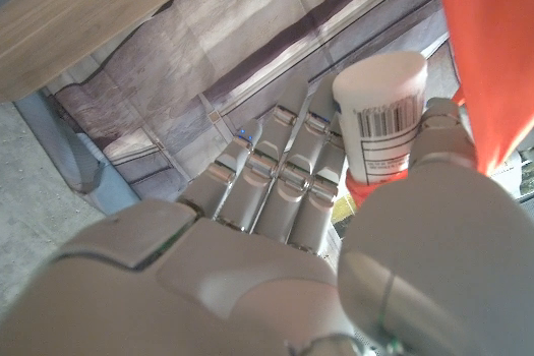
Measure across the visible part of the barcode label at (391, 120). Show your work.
Actual size ≈ 1.1 cm
Edge pixels: (387, 105), (395, 132)
Apparent size = √((395 - 387)² + (132 - 105)²) = 28 px
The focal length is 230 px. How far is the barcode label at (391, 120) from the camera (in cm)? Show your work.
Distance = focal length × actual size / apparent size = 230 × 1.1 / 28 = 9.0 cm
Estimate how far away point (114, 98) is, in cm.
56.6
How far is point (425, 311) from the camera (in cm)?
4.3
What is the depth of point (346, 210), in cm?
70.9
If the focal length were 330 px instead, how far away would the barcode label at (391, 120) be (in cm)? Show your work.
Distance = focal length × actual size / apparent size = 330 × 1.1 / 28 = 13.0 cm
